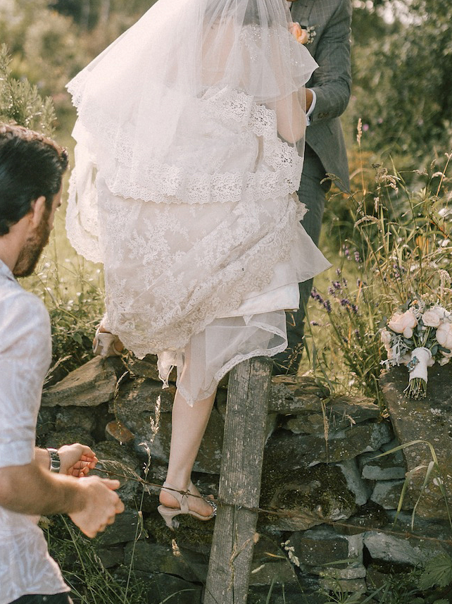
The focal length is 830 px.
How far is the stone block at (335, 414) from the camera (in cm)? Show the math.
Opposite edges: (291, 432), (371, 400)
Real span ≈ 31.3 cm
Span in the image = √((371 − 291)² + (432 − 400)²) = 86 px
Distance = focal length × real span ÷ span in the image = 830 × 31.3 ÷ 86 = 302.1 cm
